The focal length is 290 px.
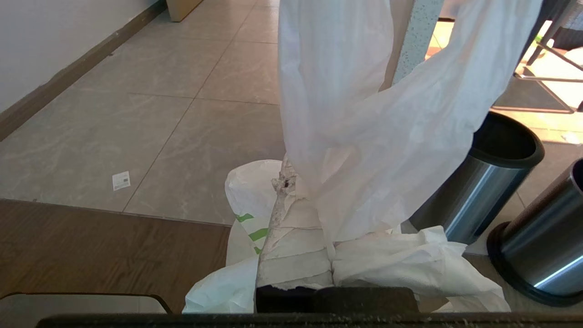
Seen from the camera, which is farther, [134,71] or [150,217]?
[134,71]

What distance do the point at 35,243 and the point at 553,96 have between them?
2.07 meters

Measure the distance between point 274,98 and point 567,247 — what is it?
106.6 centimetres

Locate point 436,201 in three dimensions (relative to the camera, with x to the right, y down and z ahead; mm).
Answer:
(371, 90, 761)

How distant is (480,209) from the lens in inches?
27.99

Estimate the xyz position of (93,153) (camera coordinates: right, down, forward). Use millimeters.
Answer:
(-701, -43, 1042)

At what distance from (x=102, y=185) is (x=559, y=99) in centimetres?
191.6

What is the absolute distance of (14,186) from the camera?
0.93 m

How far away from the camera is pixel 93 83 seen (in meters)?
1.37

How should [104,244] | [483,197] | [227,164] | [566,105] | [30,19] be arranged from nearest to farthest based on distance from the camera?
1. [483,197]
2. [104,244]
3. [227,164]
4. [30,19]
5. [566,105]

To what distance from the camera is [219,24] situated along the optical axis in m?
1.89

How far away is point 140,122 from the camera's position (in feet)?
3.84

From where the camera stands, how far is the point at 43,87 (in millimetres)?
1229

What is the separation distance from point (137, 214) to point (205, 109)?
0.54m

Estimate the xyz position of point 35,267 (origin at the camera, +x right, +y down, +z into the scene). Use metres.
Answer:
(-0.653, 0.258, 0.753)

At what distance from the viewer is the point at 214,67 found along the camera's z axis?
149.7 centimetres

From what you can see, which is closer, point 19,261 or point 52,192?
point 19,261

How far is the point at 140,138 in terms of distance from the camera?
1.10m

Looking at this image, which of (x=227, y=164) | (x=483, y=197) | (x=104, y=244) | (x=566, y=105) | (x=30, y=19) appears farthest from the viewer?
(x=566, y=105)

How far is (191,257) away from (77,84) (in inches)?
43.66

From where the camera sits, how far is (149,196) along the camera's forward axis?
0.92 metres

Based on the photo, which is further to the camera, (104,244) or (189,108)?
(189,108)

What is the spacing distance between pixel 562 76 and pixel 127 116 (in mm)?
2063
